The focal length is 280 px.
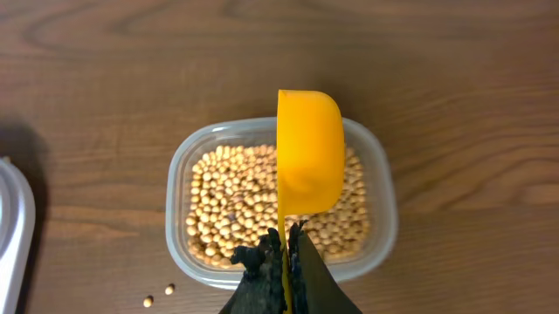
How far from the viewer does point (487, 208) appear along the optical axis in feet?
0.876

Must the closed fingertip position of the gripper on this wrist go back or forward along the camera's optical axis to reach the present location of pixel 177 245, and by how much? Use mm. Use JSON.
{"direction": "forward", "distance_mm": 97}

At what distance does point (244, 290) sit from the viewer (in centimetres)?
6.5

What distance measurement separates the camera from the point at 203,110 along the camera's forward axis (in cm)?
30.2

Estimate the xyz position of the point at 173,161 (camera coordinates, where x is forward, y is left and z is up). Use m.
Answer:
(0.208, 0.076, -0.005)

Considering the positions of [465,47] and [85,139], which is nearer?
[85,139]

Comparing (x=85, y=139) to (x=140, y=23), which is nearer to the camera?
(x=85, y=139)

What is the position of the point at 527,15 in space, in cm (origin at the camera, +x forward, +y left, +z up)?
(33.8, -30.1, 16.9)

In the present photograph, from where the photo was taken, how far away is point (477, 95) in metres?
0.305

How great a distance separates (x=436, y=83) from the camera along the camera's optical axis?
310 millimetres

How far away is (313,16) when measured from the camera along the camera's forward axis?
13.41 inches

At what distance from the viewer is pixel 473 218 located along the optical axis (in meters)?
0.264

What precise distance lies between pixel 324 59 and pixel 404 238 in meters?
0.205

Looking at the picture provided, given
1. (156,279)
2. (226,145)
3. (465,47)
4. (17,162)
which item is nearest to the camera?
(226,145)

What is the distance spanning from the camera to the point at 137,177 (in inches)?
11.02

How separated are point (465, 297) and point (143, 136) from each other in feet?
1.107

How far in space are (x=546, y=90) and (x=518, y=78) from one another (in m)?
0.030

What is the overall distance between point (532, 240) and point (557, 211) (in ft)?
0.133

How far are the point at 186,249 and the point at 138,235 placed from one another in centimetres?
9.5

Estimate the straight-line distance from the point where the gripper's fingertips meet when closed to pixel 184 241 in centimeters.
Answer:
12.4

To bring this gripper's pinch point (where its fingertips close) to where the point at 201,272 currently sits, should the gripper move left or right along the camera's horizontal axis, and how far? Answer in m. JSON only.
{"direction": "left", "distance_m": 0.049}

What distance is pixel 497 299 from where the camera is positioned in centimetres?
24.3

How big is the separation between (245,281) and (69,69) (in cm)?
36.4

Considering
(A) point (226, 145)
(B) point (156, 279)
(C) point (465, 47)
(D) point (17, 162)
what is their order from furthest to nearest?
1. (C) point (465, 47)
2. (D) point (17, 162)
3. (B) point (156, 279)
4. (A) point (226, 145)

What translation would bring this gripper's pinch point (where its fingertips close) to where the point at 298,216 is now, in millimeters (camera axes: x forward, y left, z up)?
(122, -17, -12)

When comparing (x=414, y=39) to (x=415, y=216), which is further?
(x=414, y=39)

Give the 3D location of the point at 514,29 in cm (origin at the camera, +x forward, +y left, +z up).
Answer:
(33.2, -28.1, 14.9)
